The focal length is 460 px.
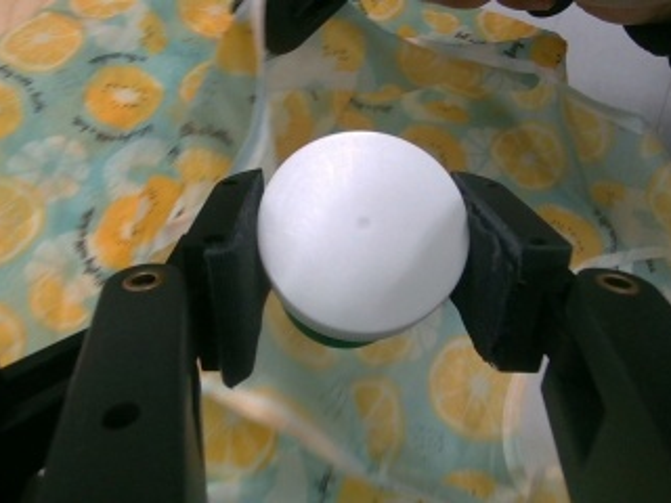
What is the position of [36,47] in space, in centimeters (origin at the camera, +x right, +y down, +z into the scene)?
(-18.6, -12.7, 27.7)

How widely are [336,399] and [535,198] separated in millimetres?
173

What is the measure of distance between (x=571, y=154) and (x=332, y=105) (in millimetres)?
147

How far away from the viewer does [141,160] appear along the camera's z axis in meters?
0.264

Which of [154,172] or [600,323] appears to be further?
[154,172]

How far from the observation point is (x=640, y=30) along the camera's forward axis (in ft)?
0.770

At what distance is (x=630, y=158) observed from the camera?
0.773 feet

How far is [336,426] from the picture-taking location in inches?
8.43

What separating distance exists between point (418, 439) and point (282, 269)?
0.570ft

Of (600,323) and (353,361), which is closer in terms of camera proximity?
(600,323)

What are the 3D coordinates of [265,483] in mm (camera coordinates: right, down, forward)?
(-31, 103, 200)

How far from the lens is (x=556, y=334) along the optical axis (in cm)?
7.6

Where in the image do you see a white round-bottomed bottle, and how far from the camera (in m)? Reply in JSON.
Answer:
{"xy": [361, 237], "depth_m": 0.081}

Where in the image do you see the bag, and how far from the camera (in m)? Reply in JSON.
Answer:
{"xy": [7, 210], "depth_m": 0.239}

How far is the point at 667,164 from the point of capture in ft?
0.760

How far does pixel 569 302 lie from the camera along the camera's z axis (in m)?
0.075

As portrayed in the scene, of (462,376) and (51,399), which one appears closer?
(51,399)

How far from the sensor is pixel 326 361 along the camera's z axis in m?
0.228

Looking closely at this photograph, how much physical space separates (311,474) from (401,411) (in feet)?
0.173
